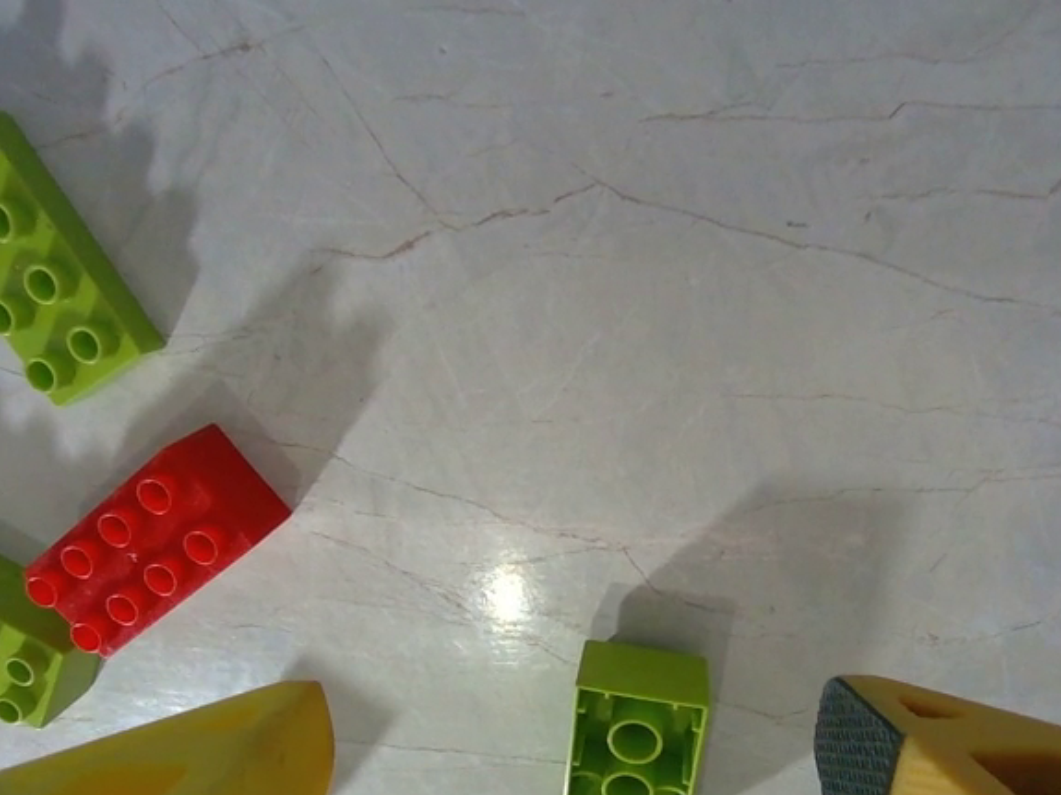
Operator: Given a 70 millimeters finger opening, is the red lego at x=196, y=508 too wide?
Robot: no
Operator: Look at the lime-green brick at x=32, y=664: is the red lego at x=196, y=508 to its left or its right in the photo?
Robot: right
Operator: Looking at the frame, which way is the lime-green lego at x=58, y=299 from the lime-green brick at x=32, y=664, up or down?
Robot: up
Operator: In which horizontal direction must the lime-green lego at x=58, y=299 be translated to be centred in the frame?
Robot: right
Operator: Which way in the image, up or down, should the robot move the lime-green lego at x=58, y=299 to put it at the red lego at x=196, y=508?
Robot: down
